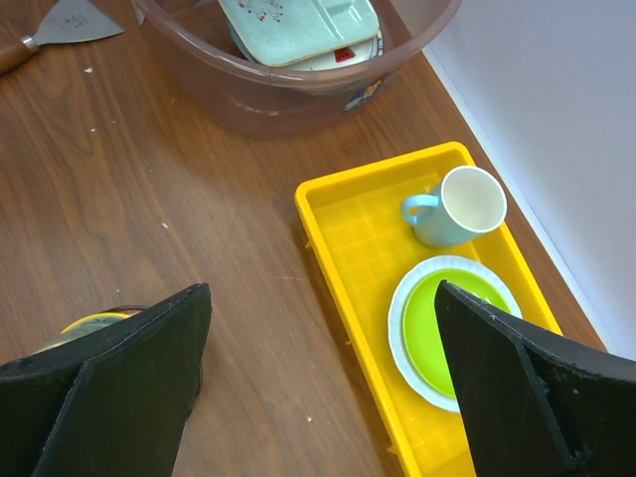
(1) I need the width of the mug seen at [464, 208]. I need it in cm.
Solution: The mug seen at [464, 208]: about 7.3 cm.
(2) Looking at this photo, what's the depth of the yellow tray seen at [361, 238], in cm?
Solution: It's 50.7 cm away.
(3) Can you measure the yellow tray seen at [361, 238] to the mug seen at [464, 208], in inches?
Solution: Roughly 5.2 in in a straight line.
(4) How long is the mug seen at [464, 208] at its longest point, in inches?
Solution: 4.5 in end to end.
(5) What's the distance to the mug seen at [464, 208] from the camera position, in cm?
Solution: I'd estimate 45.3 cm.
